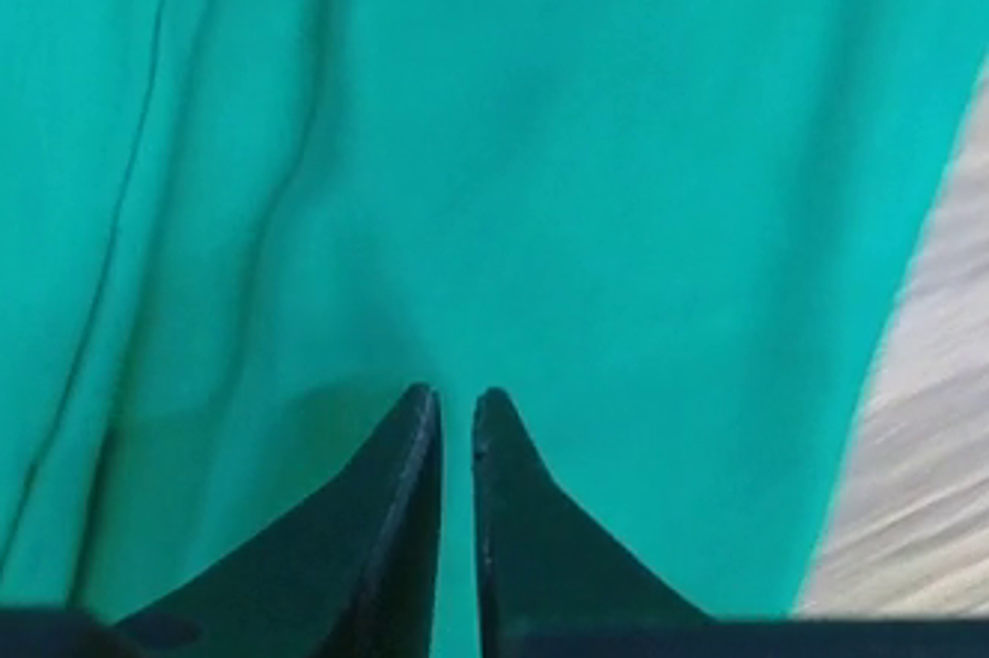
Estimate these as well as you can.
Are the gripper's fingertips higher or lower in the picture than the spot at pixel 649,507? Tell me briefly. In the picture, the gripper's fingertips appear higher than the spot at pixel 649,507.
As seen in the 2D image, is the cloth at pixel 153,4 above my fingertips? Yes.
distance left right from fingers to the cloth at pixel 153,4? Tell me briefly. It's 4.0 cm to the left.
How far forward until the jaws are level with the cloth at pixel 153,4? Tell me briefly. 4.5 cm from the fingertips.
